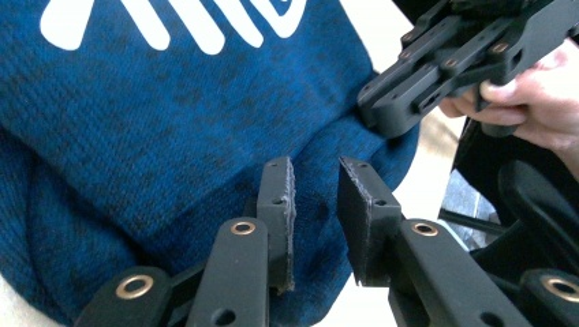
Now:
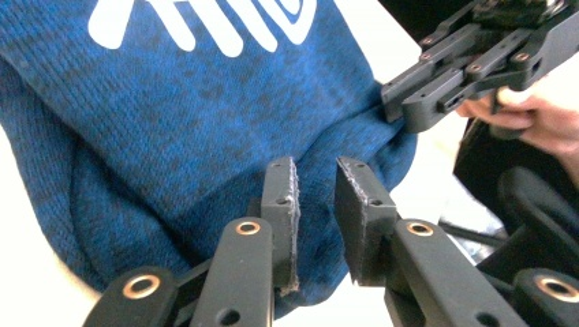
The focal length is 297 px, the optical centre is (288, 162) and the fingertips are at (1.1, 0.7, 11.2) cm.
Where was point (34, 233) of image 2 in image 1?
out of view
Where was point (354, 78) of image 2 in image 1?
[347, 72]
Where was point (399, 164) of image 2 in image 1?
[398, 165]
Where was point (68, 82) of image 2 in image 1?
[16, 89]
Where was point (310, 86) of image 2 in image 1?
[299, 85]
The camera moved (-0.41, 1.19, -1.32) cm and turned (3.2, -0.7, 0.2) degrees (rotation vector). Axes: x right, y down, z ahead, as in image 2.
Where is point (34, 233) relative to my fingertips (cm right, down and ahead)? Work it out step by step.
Same point in image 1: out of view, so can't triangulate
Depth ~ 9.8 cm
Right of the camera = (x - centre x) * depth / focal length = (34 - 288) * 9.8 / 297 = -8.4 cm
Down from the camera = (y - centre y) * depth / focal length = (233 - 162) * 9.8 / 297 = 2.3 cm
From the fingertips = (right, down, depth) - fingertips = (-8.4, 2.3, 9.8) - (1.1, 0.7, 11.2) = (-9.5, 1.6, -1.4) cm
Would the fingertips close on that exact spot? no
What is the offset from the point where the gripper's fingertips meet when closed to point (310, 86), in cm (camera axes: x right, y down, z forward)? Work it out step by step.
Same point in image 1: (299, 85)
Lens distortion: small
Without the rotation = (299, 85) rotated by (-3.2, 0.7, -0.2) degrees = (302, 102)
Disparity in y = 102 - 86 = 16 px
Pixels from centre = 102 - 162 = -60 px
Depth = (focal length * move down - pixels from centre * move ahead) / disparity = (297 * 1.19 - (-60) * (-1.32)) / 16 = (353.43 - 79.2) / 16 = 274.23 / 16 = 17.1 cm
Right of the camera = (x - centre x) * depth / focal length = (310 - 288) * 17.1 / 297 = 1.3 cm
Down from the camera = (y - centre y) * depth / focal length = (86 - 162) * 17.1 / 297 = -4.4 cm
From the fingertips = (right, down, depth) - fingertips = (1.3, -4.4, 17.1) - (1.1, 0.7, 11.2) = (0.2, -5.1, 5.9) cm
Would the fingertips close on that exact spot? no
